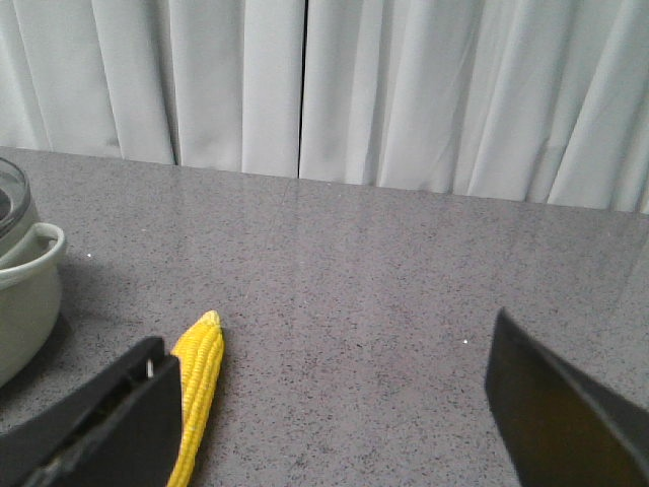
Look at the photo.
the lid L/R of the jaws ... left
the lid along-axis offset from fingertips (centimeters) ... 30.3
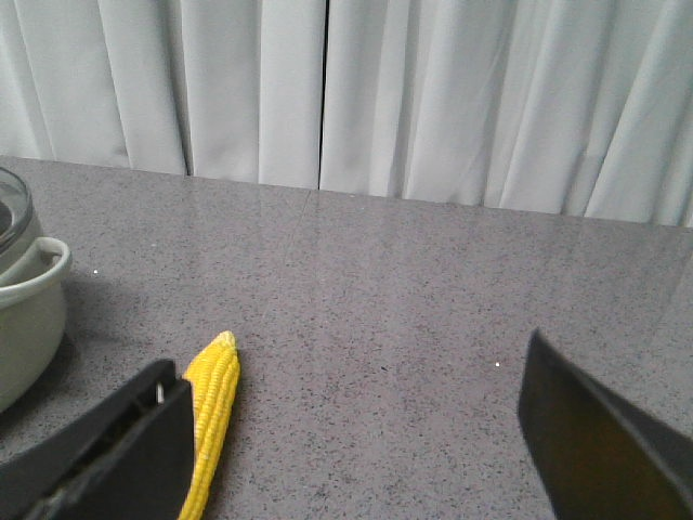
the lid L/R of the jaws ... left
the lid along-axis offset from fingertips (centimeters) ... 30.7
